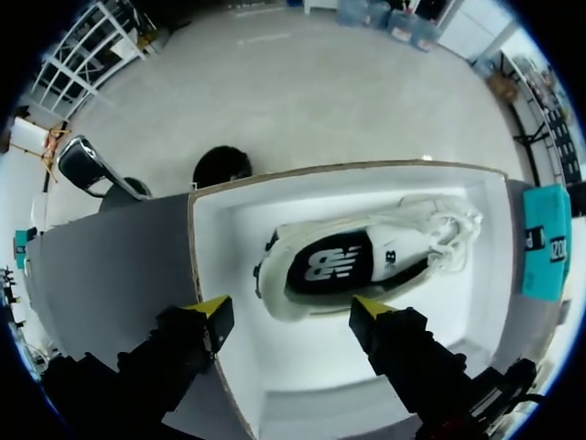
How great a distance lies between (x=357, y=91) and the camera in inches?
40.44

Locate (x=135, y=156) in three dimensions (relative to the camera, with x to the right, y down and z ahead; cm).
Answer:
(-122.1, -53.2, 103.7)

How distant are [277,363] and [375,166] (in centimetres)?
26.3

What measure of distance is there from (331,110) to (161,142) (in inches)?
46.11

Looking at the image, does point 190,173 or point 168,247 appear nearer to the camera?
point 168,247

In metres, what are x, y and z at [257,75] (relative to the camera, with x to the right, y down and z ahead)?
(-0.258, -1.060, 1.048)

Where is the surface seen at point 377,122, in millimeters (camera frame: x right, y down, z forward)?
(526, -651, 1013)

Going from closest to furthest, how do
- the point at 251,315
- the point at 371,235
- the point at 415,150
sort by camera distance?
the point at 371,235 < the point at 251,315 < the point at 415,150

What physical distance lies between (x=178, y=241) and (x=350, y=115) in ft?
3.819

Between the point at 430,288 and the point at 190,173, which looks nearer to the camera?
the point at 430,288

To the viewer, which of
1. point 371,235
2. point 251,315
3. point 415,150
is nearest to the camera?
point 371,235

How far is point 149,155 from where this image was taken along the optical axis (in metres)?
1.033

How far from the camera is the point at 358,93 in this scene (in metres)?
1.026

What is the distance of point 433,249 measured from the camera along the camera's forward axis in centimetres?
14.4

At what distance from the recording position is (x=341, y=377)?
0.712ft

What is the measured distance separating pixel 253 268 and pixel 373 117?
47.69 inches

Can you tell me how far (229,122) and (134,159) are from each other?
2.732 feet

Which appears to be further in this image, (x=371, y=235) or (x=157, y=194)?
(x=157, y=194)

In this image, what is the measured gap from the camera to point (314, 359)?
218 mm

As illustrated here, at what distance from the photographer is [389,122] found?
1013 millimetres

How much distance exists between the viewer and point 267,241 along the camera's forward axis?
0.224 metres

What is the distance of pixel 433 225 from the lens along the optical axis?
131 mm

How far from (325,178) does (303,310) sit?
10.2 cm
